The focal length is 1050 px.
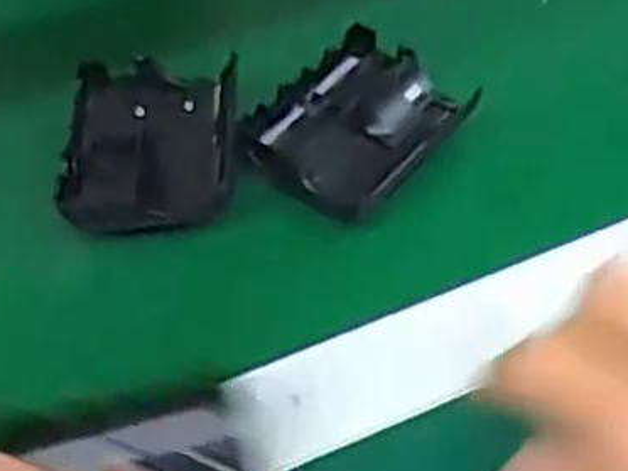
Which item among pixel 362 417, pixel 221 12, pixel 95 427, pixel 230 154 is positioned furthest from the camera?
pixel 221 12

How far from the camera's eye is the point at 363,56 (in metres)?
0.455

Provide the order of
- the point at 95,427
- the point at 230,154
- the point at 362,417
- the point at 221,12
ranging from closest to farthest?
1. the point at 95,427
2. the point at 362,417
3. the point at 230,154
4. the point at 221,12

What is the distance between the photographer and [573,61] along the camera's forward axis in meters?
0.565

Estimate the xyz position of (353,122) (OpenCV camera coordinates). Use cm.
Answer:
(1.6, -4.7, 43.4)

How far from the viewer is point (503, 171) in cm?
56.9

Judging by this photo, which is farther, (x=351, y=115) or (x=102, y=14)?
(x=102, y=14)

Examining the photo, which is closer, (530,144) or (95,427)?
(95,427)

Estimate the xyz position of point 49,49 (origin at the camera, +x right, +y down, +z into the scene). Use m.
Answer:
(-0.133, -0.094, 0.541)

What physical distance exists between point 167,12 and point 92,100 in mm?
112

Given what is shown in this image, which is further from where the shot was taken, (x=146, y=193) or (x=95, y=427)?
(x=146, y=193)

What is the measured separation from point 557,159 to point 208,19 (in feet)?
0.659

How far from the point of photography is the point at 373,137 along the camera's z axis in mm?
432

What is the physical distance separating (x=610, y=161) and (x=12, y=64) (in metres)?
0.316

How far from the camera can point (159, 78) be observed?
0.453 metres

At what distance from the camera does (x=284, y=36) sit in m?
0.545

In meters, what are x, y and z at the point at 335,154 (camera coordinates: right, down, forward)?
(0.009, -0.033, 0.427)

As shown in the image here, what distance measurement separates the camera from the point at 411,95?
442 mm

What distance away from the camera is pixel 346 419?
0.374m

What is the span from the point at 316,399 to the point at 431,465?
0.047m

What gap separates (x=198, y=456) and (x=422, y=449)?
0.268 feet

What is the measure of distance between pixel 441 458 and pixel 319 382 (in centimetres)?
5.1

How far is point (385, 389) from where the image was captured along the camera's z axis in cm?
38.5
